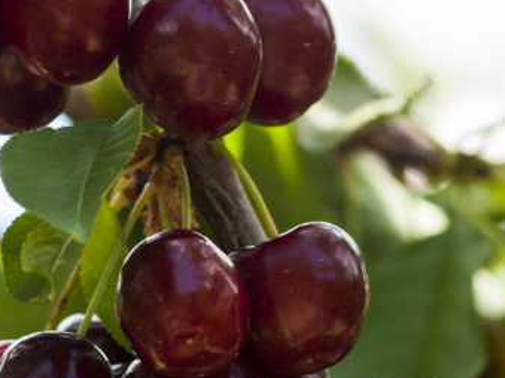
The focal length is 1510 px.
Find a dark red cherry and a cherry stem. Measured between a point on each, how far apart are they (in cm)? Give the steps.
Dark red cherry: at (192, 58), depth ≈ 22.2 cm
Cherry stem: at (115, 258), depth ≈ 24.2 cm
Offset across the image ≈ 3.2 cm
Depth offset = 24.2 - 22.2 = 2.0 cm
Total distance = √(offset across the image² + depth offset²) = √(3.2² + 2.0²) = 3.8 cm
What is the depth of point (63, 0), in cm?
22.4
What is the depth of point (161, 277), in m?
0.218
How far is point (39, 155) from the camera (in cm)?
21.9
